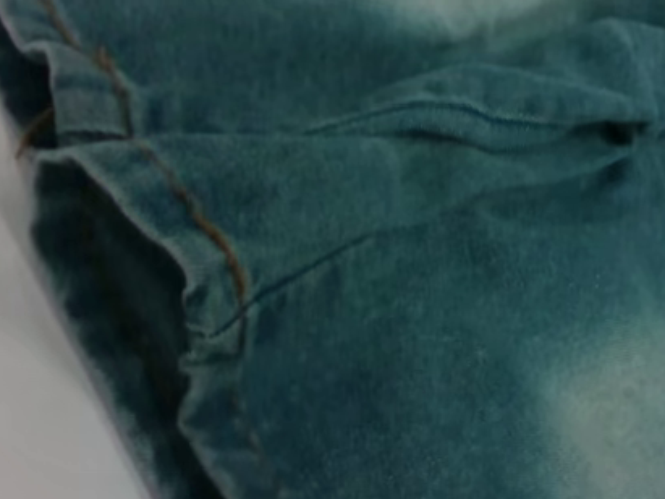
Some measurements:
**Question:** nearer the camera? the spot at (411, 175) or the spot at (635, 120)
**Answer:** spot at (411, 175)

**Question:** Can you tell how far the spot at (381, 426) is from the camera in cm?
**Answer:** 22.8

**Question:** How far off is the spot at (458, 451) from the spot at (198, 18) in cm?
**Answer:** 12.9

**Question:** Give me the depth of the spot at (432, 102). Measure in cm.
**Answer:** 28.1

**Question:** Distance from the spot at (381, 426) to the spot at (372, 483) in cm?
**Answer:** 1.5

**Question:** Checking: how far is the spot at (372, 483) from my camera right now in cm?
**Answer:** 21.8

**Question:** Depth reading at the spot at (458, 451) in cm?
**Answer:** 23.7

